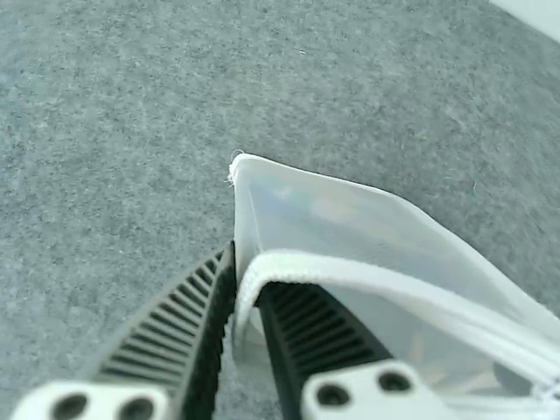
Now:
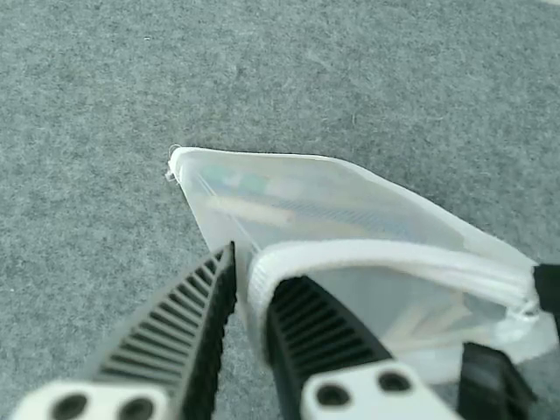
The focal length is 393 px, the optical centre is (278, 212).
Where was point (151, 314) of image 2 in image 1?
on the gripper
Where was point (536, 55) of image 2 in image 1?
out of view
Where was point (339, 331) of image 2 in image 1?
on the gripper
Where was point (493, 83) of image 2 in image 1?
out of view
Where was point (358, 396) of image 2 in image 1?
on the gripper
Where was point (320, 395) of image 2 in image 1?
on the gripper
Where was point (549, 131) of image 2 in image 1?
out of view
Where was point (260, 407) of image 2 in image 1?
out of view
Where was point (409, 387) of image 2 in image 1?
on the gripper
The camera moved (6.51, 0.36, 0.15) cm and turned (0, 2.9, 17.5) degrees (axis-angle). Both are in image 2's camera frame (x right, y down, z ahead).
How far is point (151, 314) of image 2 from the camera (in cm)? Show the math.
Same point in image 1: it moves with the camera, so can't triangulate
Depth by eye ≈ 9.8 cm
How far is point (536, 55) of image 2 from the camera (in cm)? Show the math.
Same point in image 1: out of view, so can't triangulate
Depth by eye ≈ 40.4 cm
